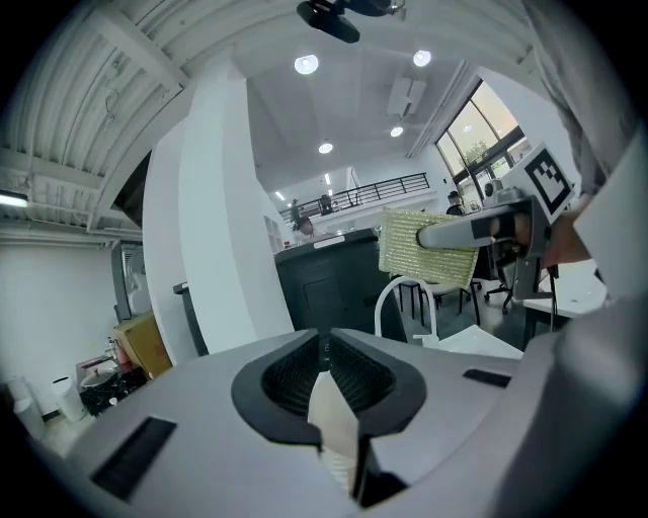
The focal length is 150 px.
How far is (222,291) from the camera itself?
0.359 metres

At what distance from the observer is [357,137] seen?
4505 millimetres

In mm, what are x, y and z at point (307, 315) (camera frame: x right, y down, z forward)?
(-75, 261, 653)

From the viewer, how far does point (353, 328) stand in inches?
25.49

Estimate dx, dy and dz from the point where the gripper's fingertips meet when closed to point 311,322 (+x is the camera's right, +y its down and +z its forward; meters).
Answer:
(-0.065, 0.240, 0.541)

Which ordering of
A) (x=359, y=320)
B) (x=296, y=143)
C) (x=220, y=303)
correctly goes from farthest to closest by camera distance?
(x=296, y=143), (x=359, y=320), (x=220, y=303)

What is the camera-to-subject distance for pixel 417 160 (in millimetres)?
5464

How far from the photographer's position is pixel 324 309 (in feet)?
2.137

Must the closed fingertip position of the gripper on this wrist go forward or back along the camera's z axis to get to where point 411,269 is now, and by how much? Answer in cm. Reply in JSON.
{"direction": "forward", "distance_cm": 6.5}

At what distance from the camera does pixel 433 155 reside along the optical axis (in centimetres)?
515.0

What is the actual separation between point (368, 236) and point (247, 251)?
47.6cm

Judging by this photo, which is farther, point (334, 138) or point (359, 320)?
point (334, 138)

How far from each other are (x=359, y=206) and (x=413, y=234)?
6324mm

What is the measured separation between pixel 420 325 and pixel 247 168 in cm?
196.7

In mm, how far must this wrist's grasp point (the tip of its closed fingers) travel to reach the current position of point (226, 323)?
393

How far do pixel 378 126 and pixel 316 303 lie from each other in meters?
6.152

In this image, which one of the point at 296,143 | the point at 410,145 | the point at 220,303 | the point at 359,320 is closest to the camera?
the point at 220,303

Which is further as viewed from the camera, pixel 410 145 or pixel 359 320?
pixel 410 145

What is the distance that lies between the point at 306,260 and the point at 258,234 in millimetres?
229

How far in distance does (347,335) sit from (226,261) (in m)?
0.376

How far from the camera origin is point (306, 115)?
3333mm

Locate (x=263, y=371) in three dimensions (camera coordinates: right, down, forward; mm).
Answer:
(-31, 59, 64)

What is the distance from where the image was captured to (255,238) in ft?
1.610

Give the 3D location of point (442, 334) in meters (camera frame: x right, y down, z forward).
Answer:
(1.153, 0.756, 1.170)

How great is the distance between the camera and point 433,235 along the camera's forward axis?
0.465ft

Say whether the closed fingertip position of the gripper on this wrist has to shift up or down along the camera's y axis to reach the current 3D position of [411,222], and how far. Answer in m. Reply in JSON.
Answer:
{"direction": "up", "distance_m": 0.094}

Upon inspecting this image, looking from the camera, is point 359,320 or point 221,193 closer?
point 221,193
